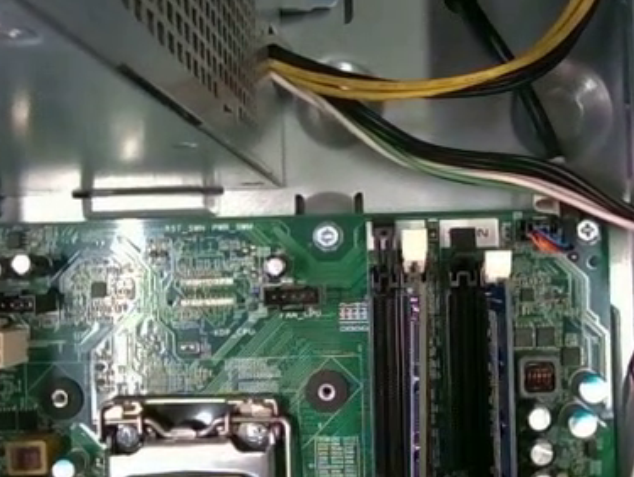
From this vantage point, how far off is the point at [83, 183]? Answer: 18.2 centimeters.
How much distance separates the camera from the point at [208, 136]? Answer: 11.9 centimeters.
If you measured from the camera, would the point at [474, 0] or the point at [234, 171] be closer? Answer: The point at [234, 171].
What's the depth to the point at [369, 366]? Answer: 18.4 centimeters.
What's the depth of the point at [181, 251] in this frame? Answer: 19.3 centimeters.
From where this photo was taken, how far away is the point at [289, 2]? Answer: 20.2 centimeters.
